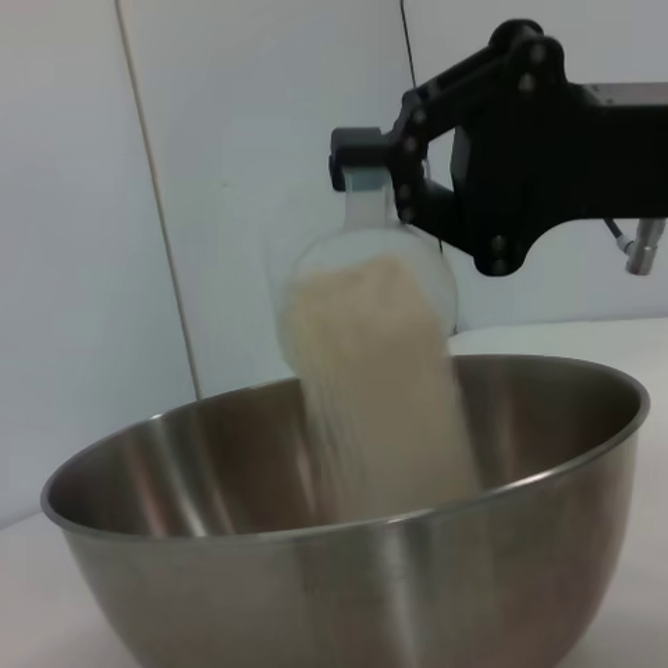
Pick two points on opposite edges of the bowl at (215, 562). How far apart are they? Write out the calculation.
True size ≈ 16.9 cm
Edge pixels: (45, 511), (628, 511)
Apparent size = 628 − 45 = 583 px
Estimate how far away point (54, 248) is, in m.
0.603
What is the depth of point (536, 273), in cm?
83.6
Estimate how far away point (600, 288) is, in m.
0.796
